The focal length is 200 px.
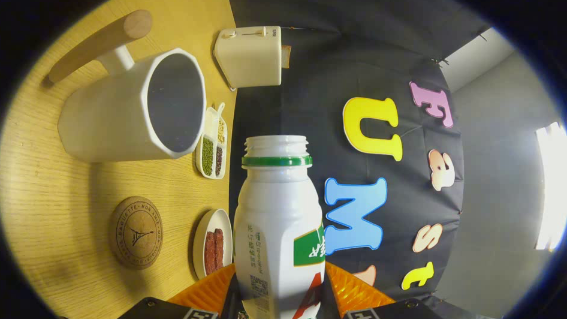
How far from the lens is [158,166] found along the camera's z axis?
0.24m

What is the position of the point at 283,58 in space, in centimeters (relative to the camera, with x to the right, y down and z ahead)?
(-0.1, -36.6, 54.1)

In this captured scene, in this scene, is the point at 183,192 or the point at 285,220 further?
the point at 183,192

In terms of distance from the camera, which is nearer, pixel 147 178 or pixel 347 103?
pixel 147 178

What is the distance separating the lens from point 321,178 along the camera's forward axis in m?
0.77

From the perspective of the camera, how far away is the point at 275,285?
3.24 inches

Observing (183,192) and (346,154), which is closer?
(183,192)

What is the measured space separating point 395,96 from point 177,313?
1.15 metres

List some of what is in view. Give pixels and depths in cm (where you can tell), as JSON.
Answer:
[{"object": "cream box-shaped appliance", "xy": [250, 56], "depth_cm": 44.1}, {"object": "round cork coaster", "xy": [136, 232], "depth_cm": 16.5}, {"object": "wooden table", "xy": [51, 214]}, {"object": "white plastic bottle", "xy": [279, 234], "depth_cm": 8.6}, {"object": "big white cup", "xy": [136, 111], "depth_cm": 7.3}]

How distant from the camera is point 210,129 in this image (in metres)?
0.44

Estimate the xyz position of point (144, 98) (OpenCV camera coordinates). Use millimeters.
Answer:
(-64, -36, 72)

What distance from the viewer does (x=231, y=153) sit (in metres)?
0.77

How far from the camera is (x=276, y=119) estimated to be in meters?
0.81

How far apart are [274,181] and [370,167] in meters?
0.79

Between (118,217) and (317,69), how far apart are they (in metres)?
1.00

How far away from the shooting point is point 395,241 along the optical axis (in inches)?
28.20

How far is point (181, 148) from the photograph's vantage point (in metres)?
0.12

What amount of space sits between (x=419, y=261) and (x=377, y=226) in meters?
0.39
